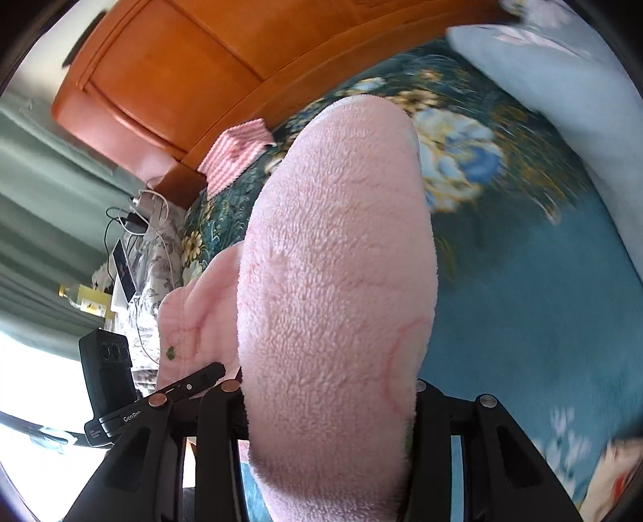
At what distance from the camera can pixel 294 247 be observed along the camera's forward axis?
0.08 metres

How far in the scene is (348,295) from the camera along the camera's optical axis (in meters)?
0.07

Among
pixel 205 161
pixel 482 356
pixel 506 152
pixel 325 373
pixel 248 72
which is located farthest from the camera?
pixel 205 161

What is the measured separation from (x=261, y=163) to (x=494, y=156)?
17.32 inches

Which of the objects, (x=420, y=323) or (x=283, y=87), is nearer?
(x=420, y=323)

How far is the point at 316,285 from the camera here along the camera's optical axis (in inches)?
2.80

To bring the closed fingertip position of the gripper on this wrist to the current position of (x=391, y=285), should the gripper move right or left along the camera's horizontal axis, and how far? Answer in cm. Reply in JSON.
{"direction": "right", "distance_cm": 2.0}

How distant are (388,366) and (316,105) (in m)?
0.57

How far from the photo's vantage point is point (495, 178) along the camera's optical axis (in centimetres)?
22.4

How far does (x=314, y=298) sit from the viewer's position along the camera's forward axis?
0.231 feet

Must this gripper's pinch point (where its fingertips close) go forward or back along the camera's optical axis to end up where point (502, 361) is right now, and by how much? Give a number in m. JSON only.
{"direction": "forward", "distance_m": 0.044}

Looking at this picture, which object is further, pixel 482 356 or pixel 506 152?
pixel 506 152

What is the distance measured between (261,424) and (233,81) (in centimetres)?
60.6

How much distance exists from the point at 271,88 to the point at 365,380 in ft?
1.99

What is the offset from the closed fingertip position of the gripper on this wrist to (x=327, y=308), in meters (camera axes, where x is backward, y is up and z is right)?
(0.061, 0.027, 0.001)

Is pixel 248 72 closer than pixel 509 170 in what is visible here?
No

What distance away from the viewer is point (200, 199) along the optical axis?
58.1 cm

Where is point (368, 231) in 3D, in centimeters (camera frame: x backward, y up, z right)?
(-7.3, 1.4, 1.5)

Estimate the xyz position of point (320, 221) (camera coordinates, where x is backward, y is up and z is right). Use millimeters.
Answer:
(-76, 17, 0)

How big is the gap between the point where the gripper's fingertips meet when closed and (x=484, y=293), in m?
0.18

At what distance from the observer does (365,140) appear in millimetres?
85

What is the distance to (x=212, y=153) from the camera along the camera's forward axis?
0.52m

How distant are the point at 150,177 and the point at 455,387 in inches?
29.89

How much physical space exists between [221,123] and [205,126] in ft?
0.13

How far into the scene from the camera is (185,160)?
51.2 cm

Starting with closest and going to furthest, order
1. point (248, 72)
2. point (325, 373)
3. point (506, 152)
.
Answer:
point (325, 373)
point (506, 152)
point (248, 72)

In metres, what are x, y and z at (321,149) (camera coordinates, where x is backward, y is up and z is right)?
(-0.087, 0.049, 0.000)
